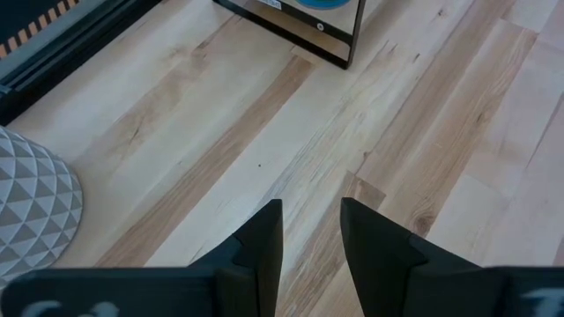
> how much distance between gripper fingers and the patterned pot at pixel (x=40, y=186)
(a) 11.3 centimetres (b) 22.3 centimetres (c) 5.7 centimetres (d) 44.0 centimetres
b
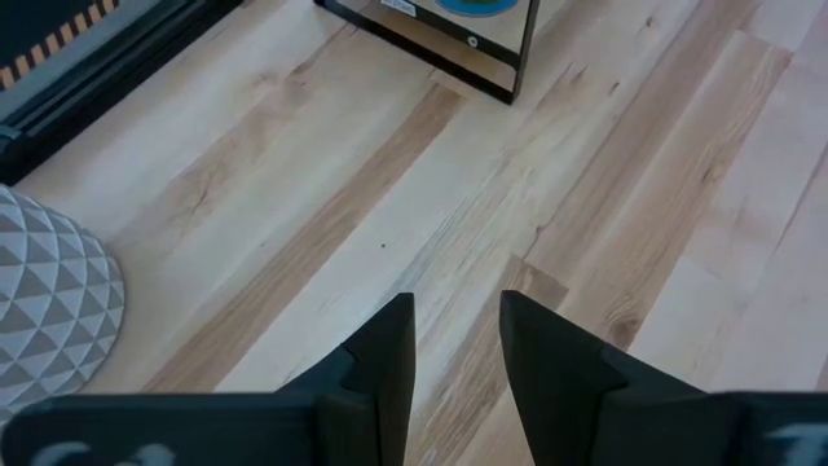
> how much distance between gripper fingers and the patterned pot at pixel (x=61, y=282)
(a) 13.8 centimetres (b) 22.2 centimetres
b
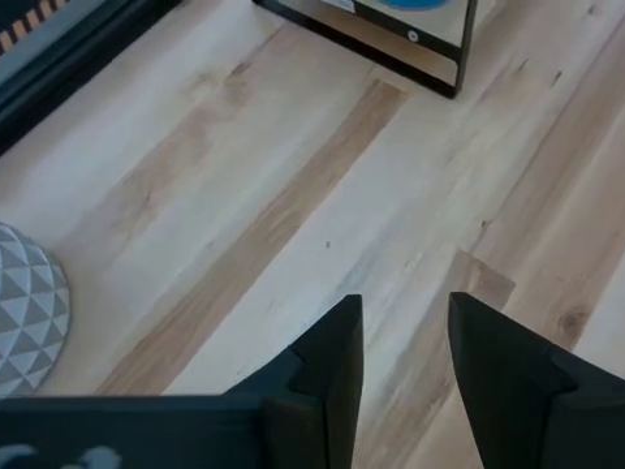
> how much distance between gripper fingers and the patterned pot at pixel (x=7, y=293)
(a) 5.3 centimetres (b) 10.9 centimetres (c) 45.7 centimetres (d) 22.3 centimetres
d
